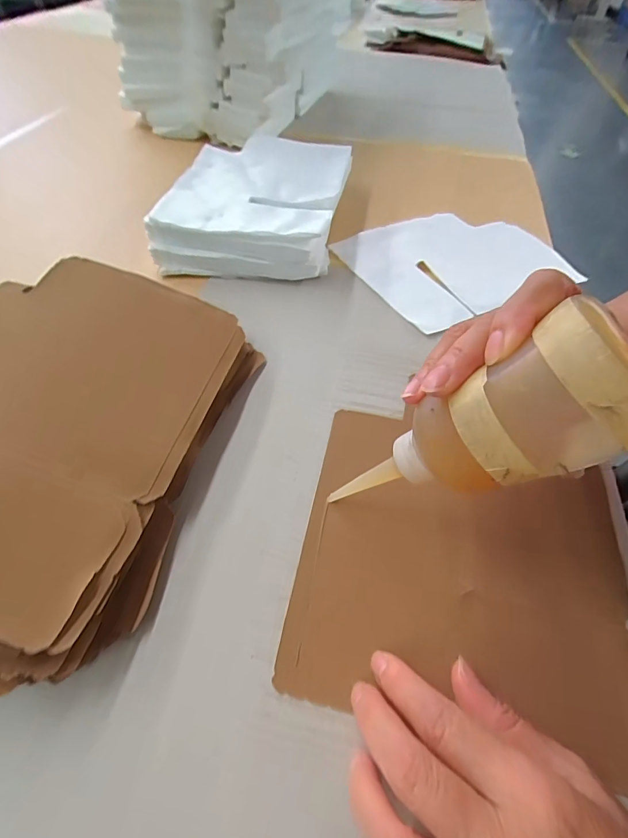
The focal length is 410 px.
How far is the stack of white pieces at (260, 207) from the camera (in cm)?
48.0
